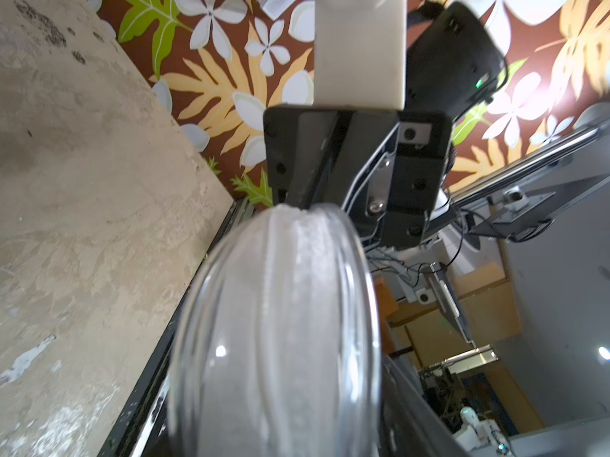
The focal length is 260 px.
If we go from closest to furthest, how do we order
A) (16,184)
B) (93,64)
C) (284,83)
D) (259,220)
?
(259,220) < (16,184) < (93,64) < (284,83)

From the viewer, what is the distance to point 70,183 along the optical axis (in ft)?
0.972

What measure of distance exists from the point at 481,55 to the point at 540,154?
0.682 metres

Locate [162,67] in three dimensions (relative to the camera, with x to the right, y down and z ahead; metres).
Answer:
(-0.321, -0.341, 0.575)

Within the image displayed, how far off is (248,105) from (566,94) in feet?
2.434

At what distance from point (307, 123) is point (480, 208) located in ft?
2.474

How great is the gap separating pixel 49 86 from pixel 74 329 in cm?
29.3

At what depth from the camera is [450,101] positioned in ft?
0.576

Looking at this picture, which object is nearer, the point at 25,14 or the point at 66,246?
the point at 66,246

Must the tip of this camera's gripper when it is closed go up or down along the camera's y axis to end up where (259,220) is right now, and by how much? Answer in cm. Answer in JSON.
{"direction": "up", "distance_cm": 5.2}

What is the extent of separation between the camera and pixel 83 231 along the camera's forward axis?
0.941ft

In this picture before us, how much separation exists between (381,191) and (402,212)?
23mm

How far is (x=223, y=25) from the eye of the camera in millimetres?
536

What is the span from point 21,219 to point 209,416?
313 millimetres

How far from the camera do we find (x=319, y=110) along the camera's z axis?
12.6cm

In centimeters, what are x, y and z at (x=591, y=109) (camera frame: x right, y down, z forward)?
(68.2, -26.6, 60.6)

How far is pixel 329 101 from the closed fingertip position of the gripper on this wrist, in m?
0.117

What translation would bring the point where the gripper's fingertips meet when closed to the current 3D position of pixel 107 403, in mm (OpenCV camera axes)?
(-185, 104, 145)

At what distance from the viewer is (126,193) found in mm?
361

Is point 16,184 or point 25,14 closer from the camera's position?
point 16,184

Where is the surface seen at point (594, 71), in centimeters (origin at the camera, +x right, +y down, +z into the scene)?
(64.5, -33.0, 56.6)

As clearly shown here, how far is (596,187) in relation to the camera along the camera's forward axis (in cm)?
51.4

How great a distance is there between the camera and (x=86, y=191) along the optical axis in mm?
310

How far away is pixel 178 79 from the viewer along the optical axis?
587mm

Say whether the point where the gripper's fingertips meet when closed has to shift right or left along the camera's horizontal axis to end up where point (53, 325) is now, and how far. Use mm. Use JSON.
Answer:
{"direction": "left", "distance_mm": 225}

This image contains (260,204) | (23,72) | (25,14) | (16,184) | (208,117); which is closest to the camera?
(16,184)

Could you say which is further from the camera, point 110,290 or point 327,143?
point 110,290
